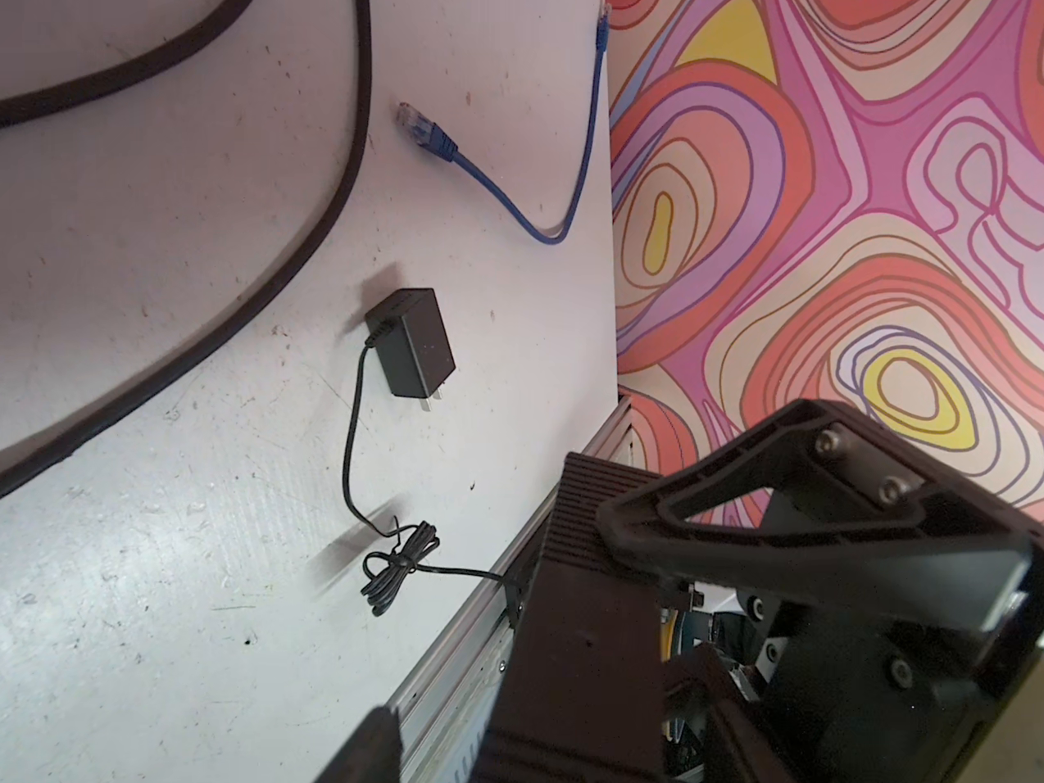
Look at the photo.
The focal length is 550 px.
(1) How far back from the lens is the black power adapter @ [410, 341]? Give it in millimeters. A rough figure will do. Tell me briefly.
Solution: Approximately 294 millimeters.
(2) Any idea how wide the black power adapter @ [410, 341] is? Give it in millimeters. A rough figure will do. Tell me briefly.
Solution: 40 millimeters wide.
